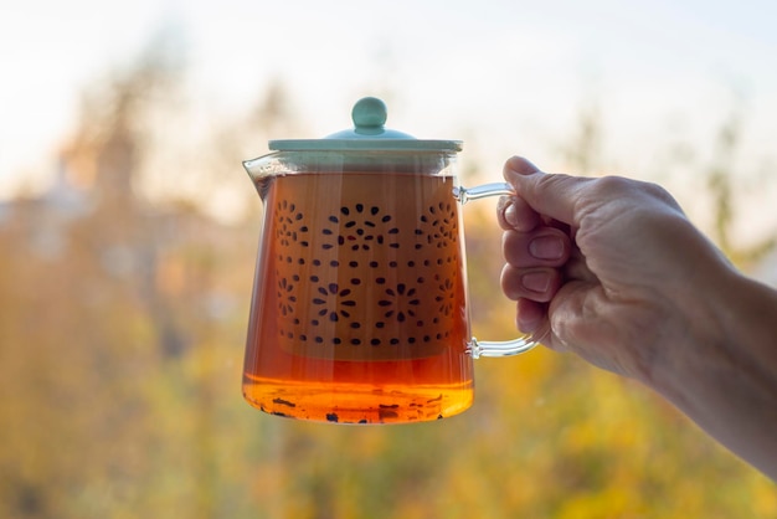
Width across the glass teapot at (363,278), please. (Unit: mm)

121 millimeters.

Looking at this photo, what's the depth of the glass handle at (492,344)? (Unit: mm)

637 millimeters.

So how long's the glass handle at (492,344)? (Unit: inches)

3.2 inches.

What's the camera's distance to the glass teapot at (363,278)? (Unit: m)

0.580 meters.

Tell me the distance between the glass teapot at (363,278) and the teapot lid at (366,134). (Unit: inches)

2.5 inches.

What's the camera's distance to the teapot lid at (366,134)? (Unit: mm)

590 millimeters.

